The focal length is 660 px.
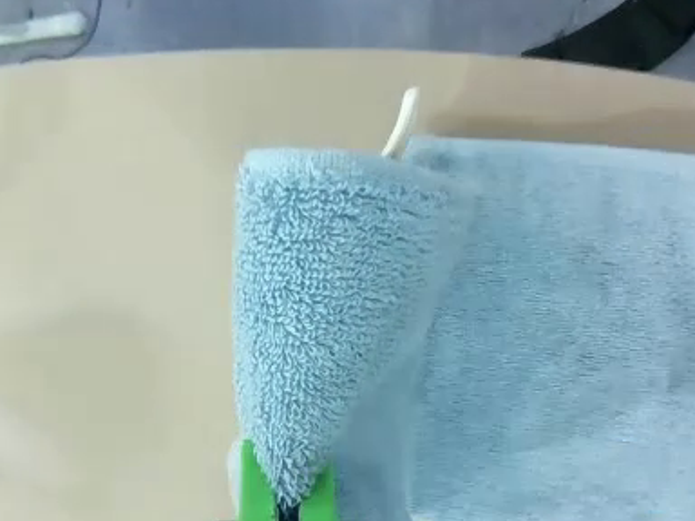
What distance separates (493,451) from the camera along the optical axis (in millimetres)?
287

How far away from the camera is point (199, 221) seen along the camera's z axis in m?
0.379

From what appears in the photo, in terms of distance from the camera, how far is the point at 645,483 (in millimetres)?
257

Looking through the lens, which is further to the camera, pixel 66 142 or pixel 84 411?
pixel 84 411

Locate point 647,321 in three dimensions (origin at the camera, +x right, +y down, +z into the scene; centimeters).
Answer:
(12.5, 2.3, 25.4)

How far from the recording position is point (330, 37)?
4.158 ft

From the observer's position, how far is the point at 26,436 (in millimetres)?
511

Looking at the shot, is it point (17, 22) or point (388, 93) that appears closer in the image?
point (388, 93)

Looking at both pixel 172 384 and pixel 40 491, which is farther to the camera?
pixel 40 491

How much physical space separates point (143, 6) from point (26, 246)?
1.215 metres

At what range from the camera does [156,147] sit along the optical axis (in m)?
0.387

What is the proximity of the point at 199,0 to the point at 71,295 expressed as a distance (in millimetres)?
1146

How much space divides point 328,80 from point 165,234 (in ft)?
0.469

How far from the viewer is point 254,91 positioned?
350 mm

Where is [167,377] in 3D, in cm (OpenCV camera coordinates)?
(-11.7, 7.6, 41.2)

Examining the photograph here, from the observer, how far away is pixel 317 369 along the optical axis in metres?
0.129

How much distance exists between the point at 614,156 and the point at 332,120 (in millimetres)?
142
